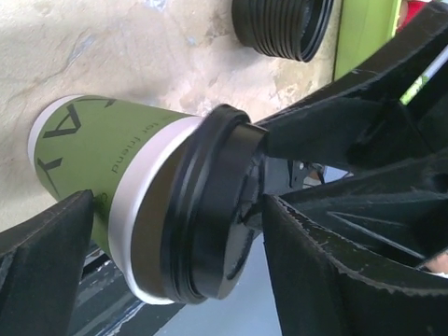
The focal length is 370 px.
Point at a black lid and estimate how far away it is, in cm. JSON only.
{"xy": [205, 238], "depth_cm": 13.6}
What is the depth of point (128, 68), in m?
0.250
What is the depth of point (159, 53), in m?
0.269
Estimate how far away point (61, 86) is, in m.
0.215
